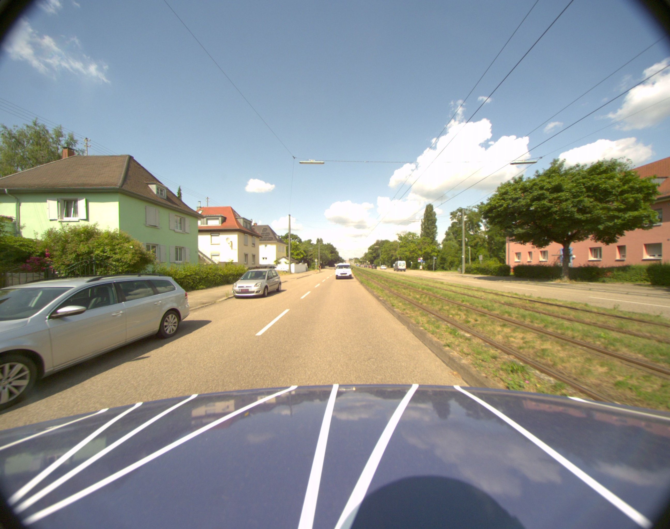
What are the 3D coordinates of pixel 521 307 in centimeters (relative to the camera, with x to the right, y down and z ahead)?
(633, 139, 804)

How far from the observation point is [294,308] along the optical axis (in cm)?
941

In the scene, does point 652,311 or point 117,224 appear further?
point 117,224

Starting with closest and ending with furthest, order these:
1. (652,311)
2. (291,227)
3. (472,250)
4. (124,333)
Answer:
1. (124,333)
2. (652,311)
3. (291,227)
4. (472,250)

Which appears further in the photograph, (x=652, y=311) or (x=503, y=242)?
(x=503, y=242)

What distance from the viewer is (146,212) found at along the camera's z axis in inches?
729

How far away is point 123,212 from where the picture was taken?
16.6 meters

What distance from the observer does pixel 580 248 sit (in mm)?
26139

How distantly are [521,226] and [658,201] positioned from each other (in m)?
10.7

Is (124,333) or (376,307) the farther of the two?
(376,307)

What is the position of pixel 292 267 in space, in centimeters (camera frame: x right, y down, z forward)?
(-895, 5, 4795)

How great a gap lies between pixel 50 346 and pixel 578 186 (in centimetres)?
2592

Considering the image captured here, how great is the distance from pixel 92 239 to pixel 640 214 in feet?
99.7

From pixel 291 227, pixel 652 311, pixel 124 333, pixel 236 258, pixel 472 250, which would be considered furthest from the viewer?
pixel 472 250

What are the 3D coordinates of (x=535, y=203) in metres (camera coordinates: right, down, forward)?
(15.33, -4.92, 18.07)

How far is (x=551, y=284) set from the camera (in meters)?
19.1

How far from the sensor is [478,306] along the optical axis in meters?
8.17

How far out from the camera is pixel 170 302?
5.56m

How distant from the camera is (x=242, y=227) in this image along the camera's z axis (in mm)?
36449

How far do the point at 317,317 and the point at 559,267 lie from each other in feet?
83.5

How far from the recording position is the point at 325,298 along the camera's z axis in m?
11.8

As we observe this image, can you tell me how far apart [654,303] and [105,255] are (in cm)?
2445

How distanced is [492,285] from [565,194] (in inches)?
316
